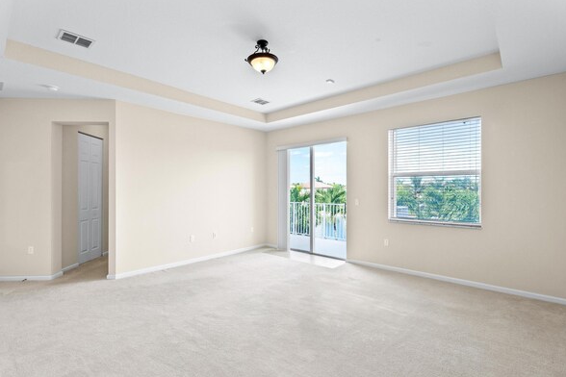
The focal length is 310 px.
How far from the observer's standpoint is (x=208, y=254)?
5.71 meters

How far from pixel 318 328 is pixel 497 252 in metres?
2.62

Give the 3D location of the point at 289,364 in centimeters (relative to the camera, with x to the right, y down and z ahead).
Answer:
(5, 132, 228)

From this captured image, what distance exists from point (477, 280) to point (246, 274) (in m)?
3.17

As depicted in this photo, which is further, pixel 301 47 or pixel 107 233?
pixel 107 233

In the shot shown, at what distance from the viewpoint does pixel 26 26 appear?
2781mm

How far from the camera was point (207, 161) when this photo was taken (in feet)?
18.8

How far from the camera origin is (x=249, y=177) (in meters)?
6.54

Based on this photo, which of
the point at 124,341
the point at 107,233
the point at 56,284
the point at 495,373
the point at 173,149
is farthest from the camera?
the point at 107,233

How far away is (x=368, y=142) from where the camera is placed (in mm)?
5137

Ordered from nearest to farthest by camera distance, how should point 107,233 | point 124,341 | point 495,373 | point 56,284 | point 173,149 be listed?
point 495,373, point 124,341, point 56,284, point 173,149, point 107,233

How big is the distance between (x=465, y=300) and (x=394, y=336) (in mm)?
1402

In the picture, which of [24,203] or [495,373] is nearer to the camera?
[495,373]

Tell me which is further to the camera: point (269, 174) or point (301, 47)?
point (269, 174)

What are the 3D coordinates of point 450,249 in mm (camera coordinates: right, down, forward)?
(2309, 846, 4242)

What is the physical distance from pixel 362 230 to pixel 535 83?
2995 mm

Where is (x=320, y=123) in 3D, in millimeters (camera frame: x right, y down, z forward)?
(700, -1224, 5830)

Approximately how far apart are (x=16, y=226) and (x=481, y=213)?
6.38 m

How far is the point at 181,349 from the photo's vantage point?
8.20 feet

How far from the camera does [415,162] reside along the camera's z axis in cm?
467

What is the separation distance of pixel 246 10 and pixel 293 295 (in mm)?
3055

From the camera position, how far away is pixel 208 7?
2.51 m

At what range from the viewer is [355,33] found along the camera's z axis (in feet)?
9.64
